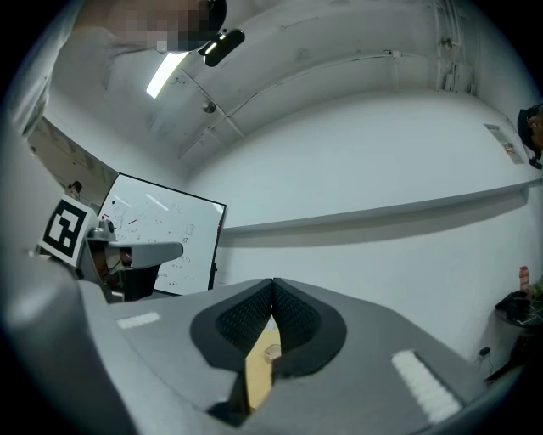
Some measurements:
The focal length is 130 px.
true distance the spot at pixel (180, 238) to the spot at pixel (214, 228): 31.5 cm
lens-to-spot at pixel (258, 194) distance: 112.6 cm
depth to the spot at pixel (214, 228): 113.3 cm
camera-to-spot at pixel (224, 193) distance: 144.7 cm
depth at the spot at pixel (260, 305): 9.0 cm
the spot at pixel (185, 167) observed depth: 267.0 cm
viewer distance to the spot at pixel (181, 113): 171.8 cm
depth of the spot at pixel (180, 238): 94.8 cm
